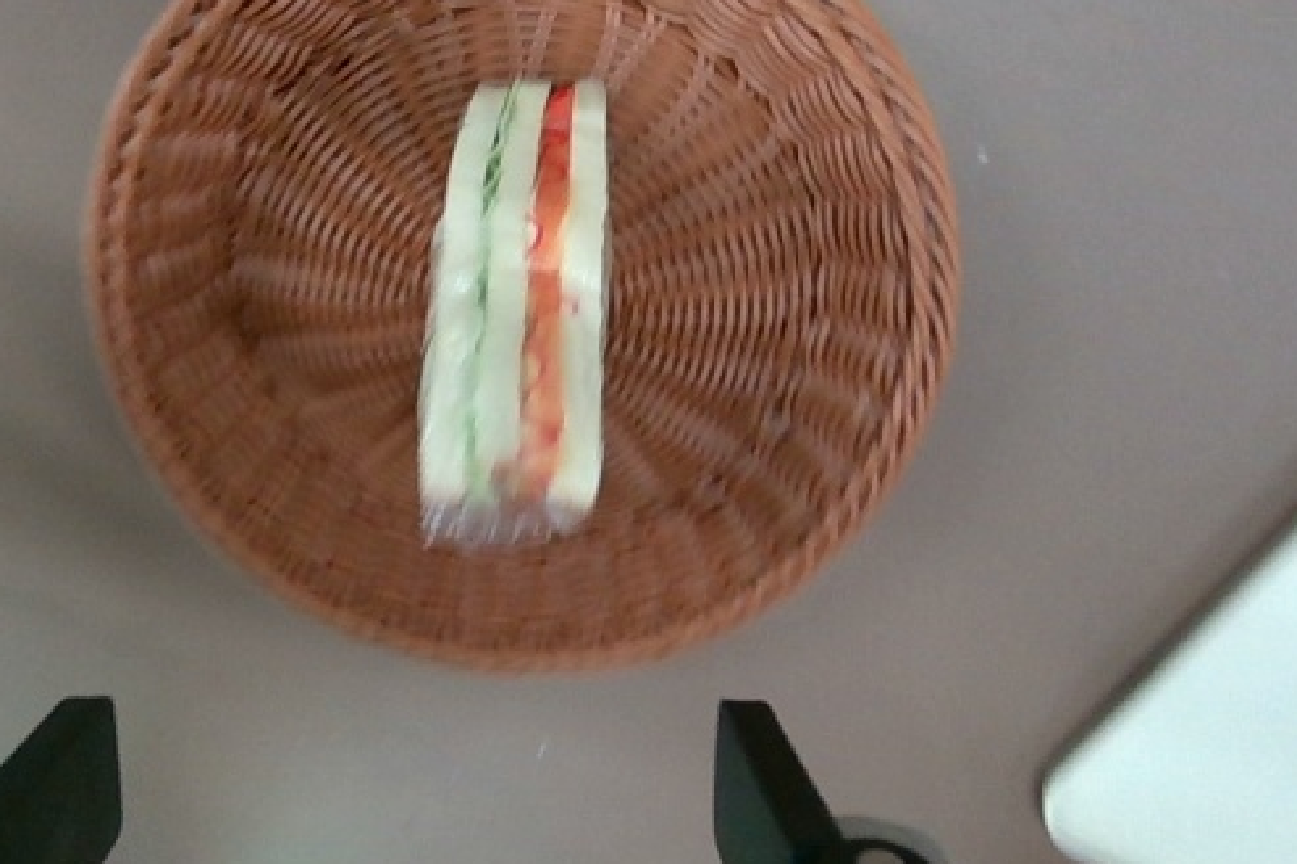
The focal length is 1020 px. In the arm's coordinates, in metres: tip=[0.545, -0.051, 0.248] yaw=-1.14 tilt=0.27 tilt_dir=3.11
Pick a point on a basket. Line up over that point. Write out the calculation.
Basket: at (192, 416)
Going straight down, the gripper lands at: (512, 381)
Offset right in the image ≈ -0.130 m
Offset up in the image ≈ -0.047 m
Image right, in the arm's axes = (cos(yaw), sin(yaw)) = (cos(-1.14), sin(-1.14)) = (0.418, -0.909)
Image up, in the arm's axes = (-sin(yaw), cos(yaw)) = (0.909, 0.418)
Move = offset right × image right + offset up × image up = -0.130 × (0.418, -0.909) + (-0.047) × (0.909, 0.418) = (-0.097, 0.099) m
Goal = tip + move = (0.545, -0.051) + (-0.097, 0.099) = (0.448, 0.048) m
Length of the move = √((-0.097)² + 0.099²) = 0.139 m
Lined up already (within 0.02 m)? 0.139 ≥ 0.02, so no
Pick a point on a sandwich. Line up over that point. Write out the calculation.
Sandwich: at (518, 311)
Going straight down, the gripper lands at: (512, 381)
Offset right in the image ≈ 0.000 m
Offset up in the image ≈ 0.017 m
Image right, in the arm's axes = (cos(yaw), sin(yaw)) = (cos(-1.14), sin(-1.14)) = (0.418, -0.909)
Image up, in the arm's axes = (-sin(yaw), cos(yaw)) = (0.909, 0.418)
Move = offset right × image right + offset up × image up = 0.000 × (0.418, -0.909) + 0.017 × (0.909, 0.418) = (0.015, 0.007) m
Goal = tip + move = (0.545, -0.051) + (0.015, 0.007) = (0.560, -0.044) m
Length of the move = √(0.015² + 0.007²) = 0.017 m
Lined up already (within 0.02 m)? 0.017 < 0.02, so yes
